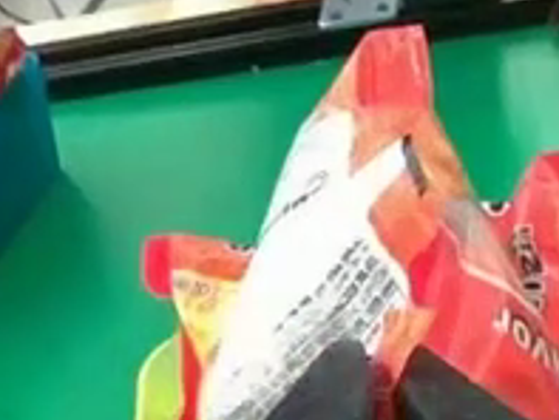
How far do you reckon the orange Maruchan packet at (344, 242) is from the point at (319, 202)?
Around 12 millimetres.
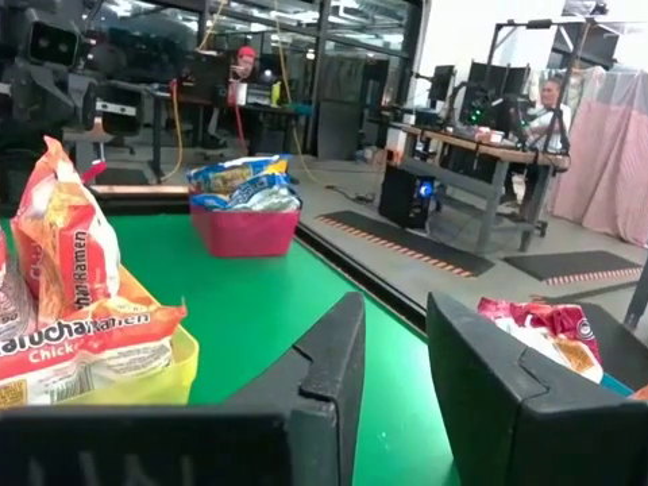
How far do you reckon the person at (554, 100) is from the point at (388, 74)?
Around 2145 millimetres.
